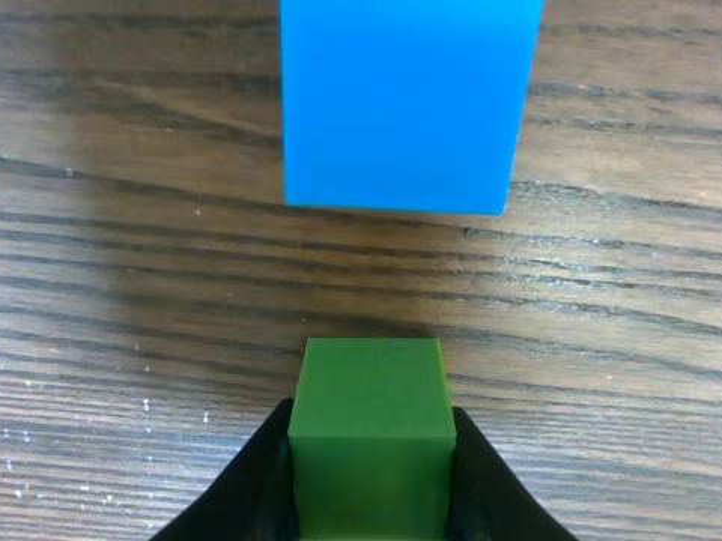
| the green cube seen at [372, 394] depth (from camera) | 0.08 m. |
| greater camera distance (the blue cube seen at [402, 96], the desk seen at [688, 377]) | The desk. |
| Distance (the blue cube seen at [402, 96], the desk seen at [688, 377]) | 0.09 m. |
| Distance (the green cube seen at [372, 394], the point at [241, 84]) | 0.06 m. |
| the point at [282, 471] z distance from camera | 0.07 m. |
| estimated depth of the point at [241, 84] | 0.08 m. |
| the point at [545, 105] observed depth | 0.08 m. |
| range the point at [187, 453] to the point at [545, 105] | 0.11 m. |
